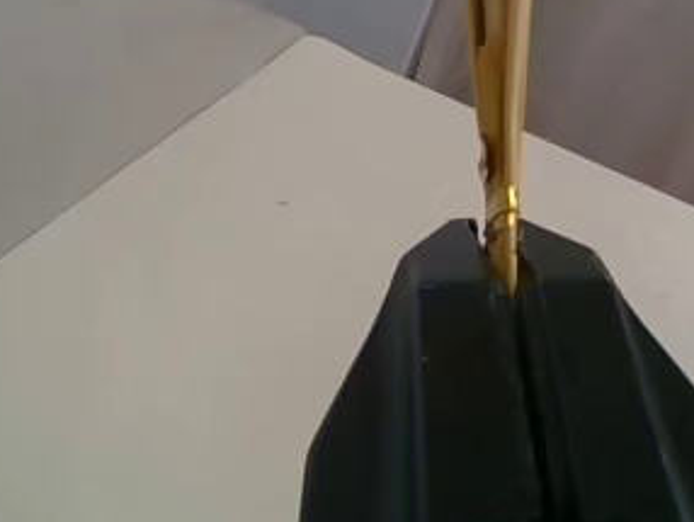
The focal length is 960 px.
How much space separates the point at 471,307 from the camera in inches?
3.03

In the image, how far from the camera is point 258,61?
618 mm

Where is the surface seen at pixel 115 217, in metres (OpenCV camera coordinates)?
(-0.106, -0.021, 0.441)

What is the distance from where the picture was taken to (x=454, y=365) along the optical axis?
2.84 inches

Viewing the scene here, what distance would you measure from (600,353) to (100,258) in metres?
0.364

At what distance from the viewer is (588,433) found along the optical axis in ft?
0.219

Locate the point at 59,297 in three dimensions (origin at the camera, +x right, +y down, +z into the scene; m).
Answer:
(-0.114, 0.014, 0.387)

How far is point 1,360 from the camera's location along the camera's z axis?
1.153 feet

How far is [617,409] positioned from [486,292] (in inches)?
0.59

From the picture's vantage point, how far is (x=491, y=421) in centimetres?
6.8

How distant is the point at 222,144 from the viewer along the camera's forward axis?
20.53 inches

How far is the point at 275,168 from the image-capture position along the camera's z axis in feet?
1.695

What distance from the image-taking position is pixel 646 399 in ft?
0.227

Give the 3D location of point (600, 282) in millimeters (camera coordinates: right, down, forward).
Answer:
(21, 2, 79)
